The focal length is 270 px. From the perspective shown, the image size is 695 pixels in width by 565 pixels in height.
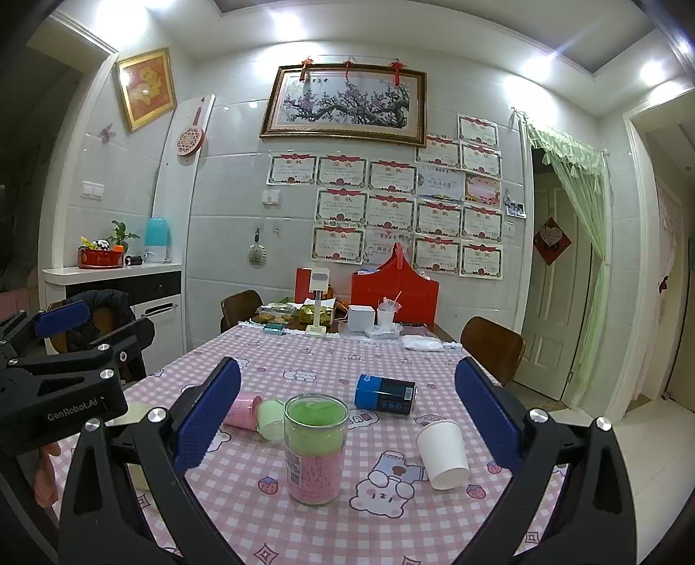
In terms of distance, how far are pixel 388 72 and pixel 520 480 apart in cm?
187.3

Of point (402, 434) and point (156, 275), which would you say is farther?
point (156, 275)

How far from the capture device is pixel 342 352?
78.8 cm

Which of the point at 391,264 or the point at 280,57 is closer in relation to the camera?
the point at 391,264

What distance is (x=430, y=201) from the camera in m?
1.388

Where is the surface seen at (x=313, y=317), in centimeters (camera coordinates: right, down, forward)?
(-13.2, 13.6, 105.3)

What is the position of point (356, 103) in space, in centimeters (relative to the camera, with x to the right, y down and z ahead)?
(6.0, -106.7, 133.6)

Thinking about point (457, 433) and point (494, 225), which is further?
point (494, 225)

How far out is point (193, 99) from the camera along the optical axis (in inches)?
53.25

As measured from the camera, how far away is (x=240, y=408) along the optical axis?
1.174 feet

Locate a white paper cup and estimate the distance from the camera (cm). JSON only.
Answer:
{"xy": [443, 454], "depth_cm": 28.1}

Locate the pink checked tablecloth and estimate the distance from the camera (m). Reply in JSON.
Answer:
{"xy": [329, 360], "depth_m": 0.715}

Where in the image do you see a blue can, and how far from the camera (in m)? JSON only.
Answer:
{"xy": [386, 393], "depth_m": 0.459}

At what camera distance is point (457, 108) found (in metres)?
1.314

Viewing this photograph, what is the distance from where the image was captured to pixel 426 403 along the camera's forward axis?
1.683 feet

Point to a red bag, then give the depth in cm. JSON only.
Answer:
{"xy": [395, 291], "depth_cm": 123.7}

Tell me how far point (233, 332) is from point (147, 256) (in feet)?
3.308

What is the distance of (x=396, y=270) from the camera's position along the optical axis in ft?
4.011

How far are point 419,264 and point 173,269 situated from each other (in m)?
1.449

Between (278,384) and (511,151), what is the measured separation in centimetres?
177.3

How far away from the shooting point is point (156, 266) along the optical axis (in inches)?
48.31
